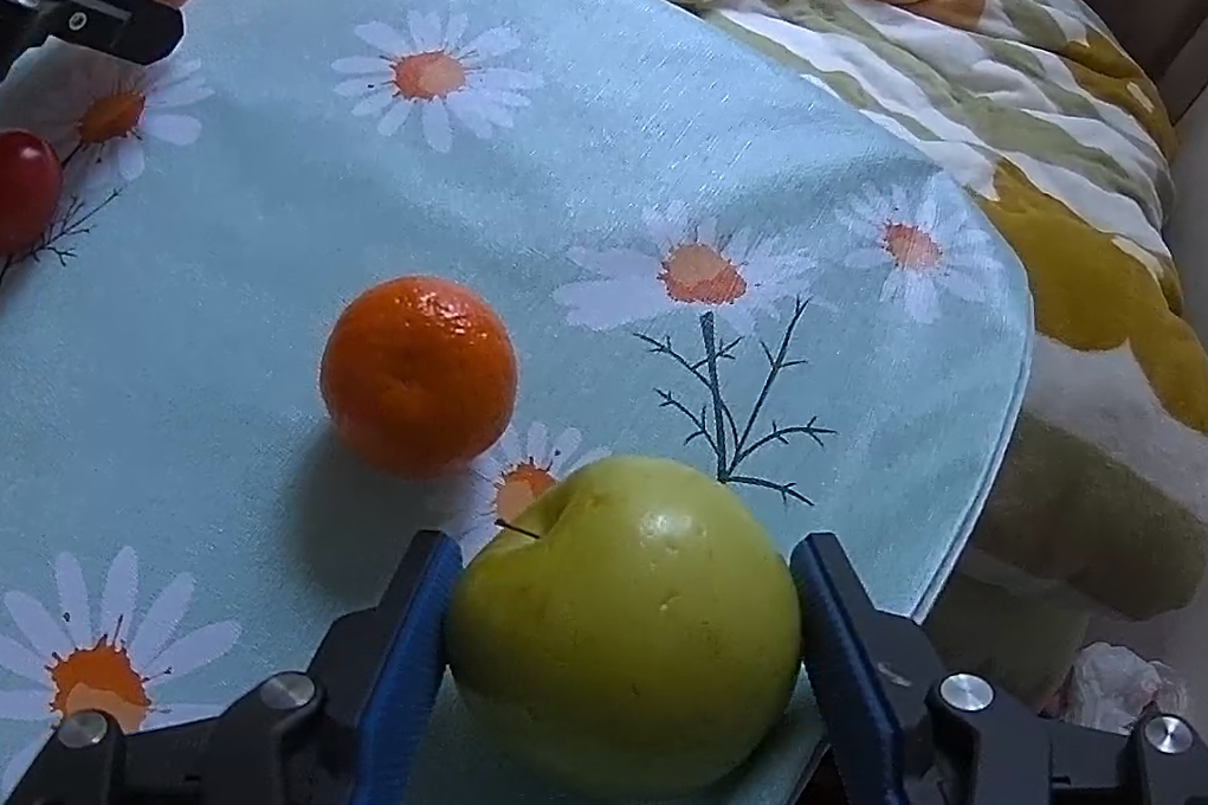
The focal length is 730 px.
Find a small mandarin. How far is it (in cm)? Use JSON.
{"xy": [417, 374], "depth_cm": 12.1}
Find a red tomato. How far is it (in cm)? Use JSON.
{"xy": [6, 188], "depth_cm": 12.2}
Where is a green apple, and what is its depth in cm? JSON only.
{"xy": [625, 624], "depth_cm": 8.9}
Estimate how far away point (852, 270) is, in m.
0.20
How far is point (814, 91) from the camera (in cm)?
23.5
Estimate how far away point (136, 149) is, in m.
0.16
